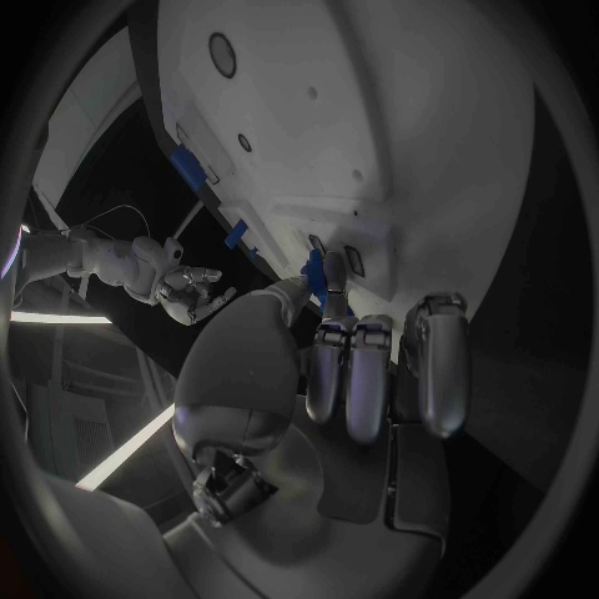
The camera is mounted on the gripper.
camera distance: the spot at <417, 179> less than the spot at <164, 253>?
yes
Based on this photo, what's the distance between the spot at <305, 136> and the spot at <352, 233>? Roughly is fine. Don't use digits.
five centimetres
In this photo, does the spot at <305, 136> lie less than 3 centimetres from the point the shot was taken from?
no
